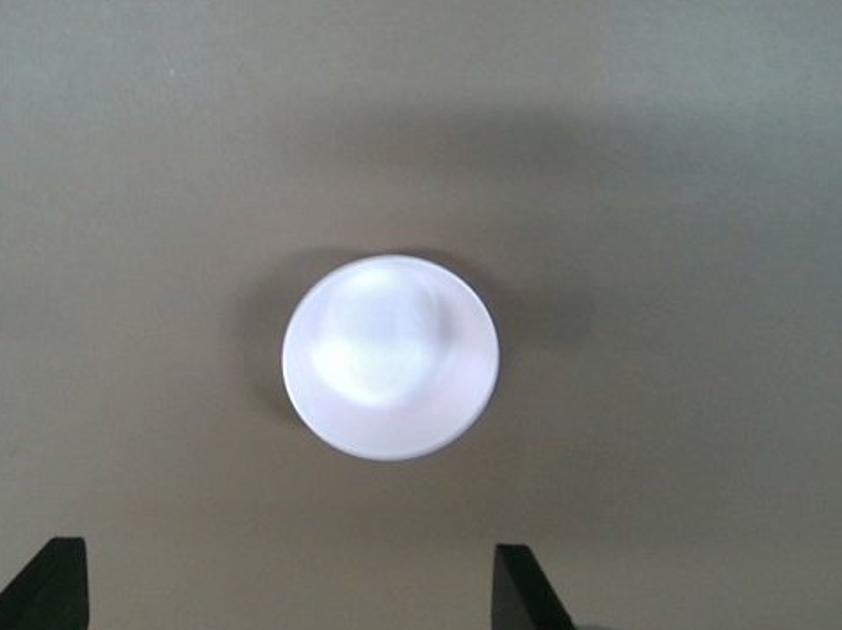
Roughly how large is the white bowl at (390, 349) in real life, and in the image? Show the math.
Actual span ≈ 12.3 cm
Edges: (283, 357), (497, 357)
Span in the image = 497 − 283 = 214 px
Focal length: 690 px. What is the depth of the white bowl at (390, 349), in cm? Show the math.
Depth = focal length × actual span ÷ span in the image = 690 × 12.3 ÷ 214 = 39.7 cm
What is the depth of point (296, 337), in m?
0.398
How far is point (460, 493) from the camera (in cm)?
45.2
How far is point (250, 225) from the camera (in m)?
0.400
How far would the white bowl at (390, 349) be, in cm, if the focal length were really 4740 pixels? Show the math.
Depth = focal length × actual span ÷ span in the image = 4740 × 12.3 ÷ 214 = 272.4 cm
